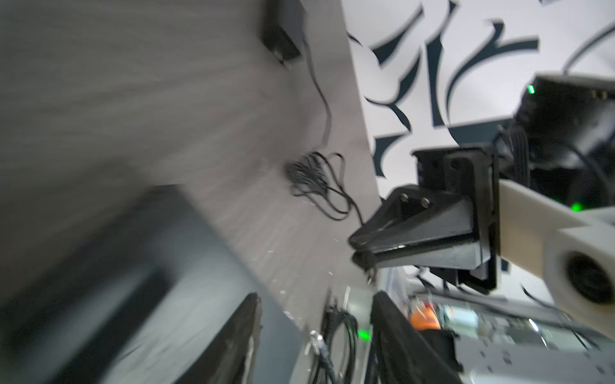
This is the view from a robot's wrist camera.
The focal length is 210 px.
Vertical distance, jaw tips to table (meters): 0.08
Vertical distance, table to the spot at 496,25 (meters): 0.23
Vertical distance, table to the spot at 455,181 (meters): 0.14
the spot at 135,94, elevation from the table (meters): 0.00
